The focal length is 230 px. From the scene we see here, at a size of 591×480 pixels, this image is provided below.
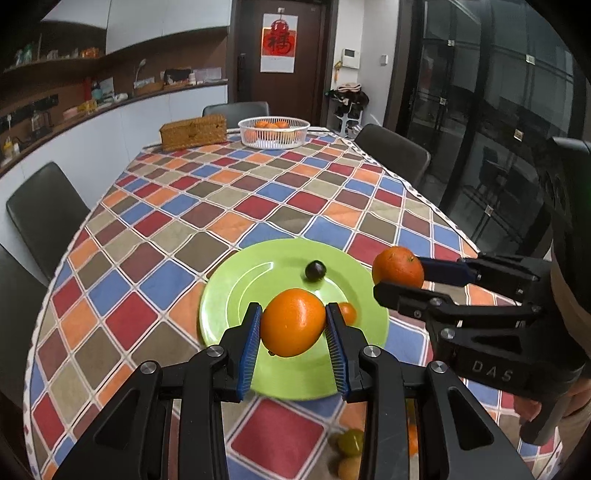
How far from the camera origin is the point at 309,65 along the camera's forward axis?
5.943 feet

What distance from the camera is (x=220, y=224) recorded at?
15.20 inches

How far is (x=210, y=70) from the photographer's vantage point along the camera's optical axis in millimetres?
1430

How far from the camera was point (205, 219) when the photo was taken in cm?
39.5

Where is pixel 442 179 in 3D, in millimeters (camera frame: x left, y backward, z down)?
(-1045, -1340, -444)

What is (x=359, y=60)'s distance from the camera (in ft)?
5.511

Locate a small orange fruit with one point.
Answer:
(348,312)

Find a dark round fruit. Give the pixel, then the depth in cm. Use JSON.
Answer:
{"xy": [315, 270], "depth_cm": 28.7}

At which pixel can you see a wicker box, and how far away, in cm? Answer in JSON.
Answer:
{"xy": [194, 132], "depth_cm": 70.7}

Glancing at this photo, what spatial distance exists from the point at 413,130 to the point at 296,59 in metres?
1.317

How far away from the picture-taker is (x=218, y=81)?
1.428m

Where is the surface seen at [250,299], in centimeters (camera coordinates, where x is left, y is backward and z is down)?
(5.5, -26.6, 7.2)

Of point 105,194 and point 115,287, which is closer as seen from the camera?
point 115,287

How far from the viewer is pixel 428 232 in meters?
0.422

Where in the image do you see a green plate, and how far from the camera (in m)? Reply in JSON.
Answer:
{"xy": [229, 296], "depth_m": 0.258}

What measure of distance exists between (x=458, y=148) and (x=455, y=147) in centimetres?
2.9

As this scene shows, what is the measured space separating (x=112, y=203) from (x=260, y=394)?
1.835ft

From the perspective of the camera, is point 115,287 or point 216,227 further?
point 216,227

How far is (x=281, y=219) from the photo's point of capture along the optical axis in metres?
0.409

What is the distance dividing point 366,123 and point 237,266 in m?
2.098

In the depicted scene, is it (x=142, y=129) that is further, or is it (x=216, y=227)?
(x=142, y=129)
